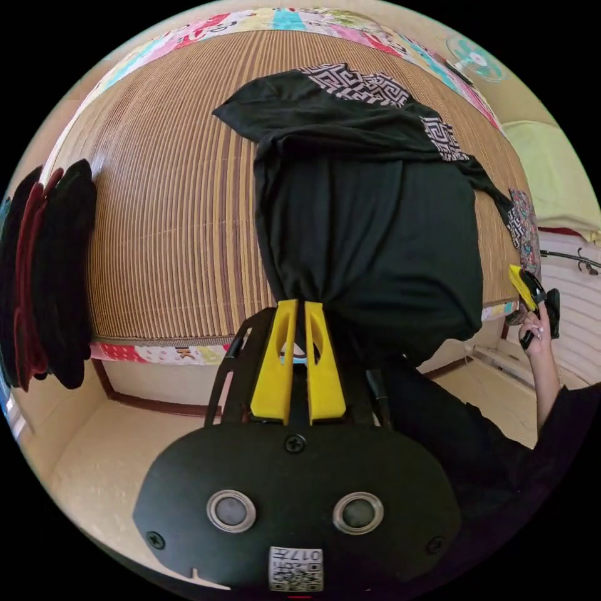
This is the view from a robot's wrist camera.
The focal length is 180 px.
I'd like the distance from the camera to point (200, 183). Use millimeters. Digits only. 225
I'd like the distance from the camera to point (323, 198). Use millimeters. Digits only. 254
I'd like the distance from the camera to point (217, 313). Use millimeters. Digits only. 276
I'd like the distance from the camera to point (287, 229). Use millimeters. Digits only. 258
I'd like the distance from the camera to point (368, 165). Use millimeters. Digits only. 251
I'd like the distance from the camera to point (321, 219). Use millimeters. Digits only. 261
